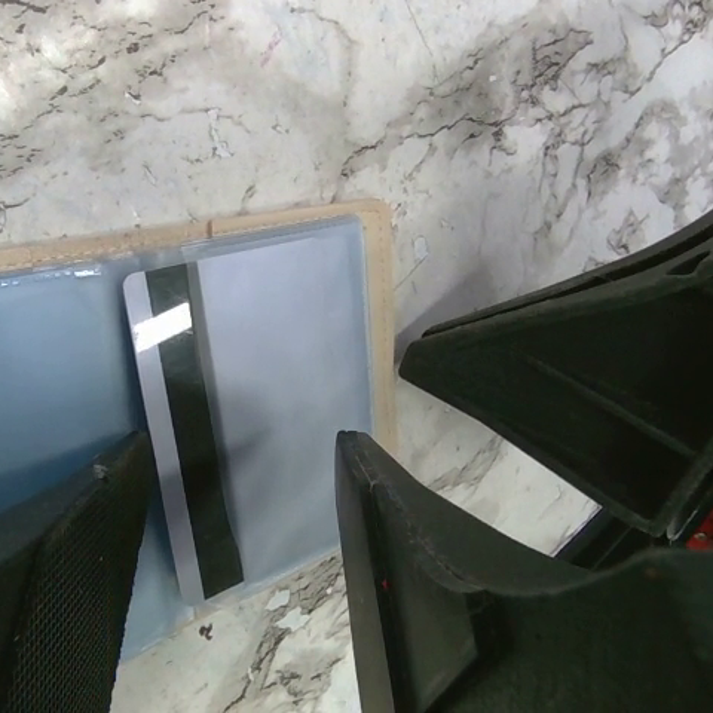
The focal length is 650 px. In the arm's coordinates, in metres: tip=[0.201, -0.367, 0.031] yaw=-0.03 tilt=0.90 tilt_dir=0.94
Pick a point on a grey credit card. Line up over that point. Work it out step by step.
Grey credit card: at (202, 446)
Spot straight below the gripper: (208, 430)
Error right in the image ≈ -0.002 m
Error up in the image ≈ -0.004 m
Image right, in the arm's axes = (cos(yaw), sin(yaw)) = (cos(-0.03), sin(-0.03)) = (1.000, -0.030)
Image up, in the arm's axes = (-sin(yaw), cos(yaw)) = (0.030, 1.000)
Move = error right × image right + error up × image up = -0.002 × (1.000, -0.030) + (-0.004) × (0.030, 1.000) = (-0.002, -0.004) m
Target = tip + move = (0.201, -0.367) + (-0.002, -0.004) = (0.199, -0.371) m
Distance to move = √((-0.002)² + (-0.004)²) = 0.004 m
Lined up to begin with (within 0.02 m)? 0.004 < 0.02, so yes
